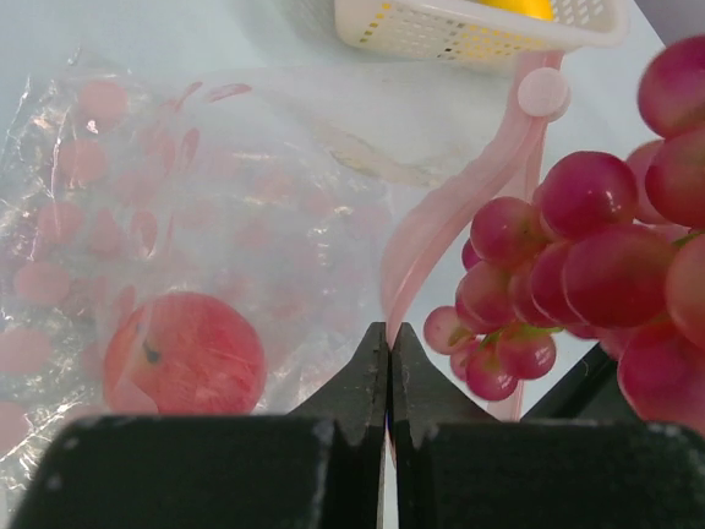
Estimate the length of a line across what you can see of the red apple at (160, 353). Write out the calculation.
Actual size ≈ 9.3 cm
Edges: (105, 353), (263, 353)
Apparent size = 263 − 105 = 158 px
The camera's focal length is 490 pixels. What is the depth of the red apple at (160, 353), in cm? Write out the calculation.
Depth = focal length × actual size ÷ apparent size = 490 × 9.3 ÷ 158 = 28.8 cm
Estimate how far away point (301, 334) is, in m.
0.336
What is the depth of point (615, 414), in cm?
39.9
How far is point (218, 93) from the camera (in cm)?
35.3
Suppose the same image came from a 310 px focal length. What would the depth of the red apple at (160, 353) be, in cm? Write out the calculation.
Depth = focal length × actual size ÷ apparent size = 310 × 9.3 ÷ 158 = 18.2 cm
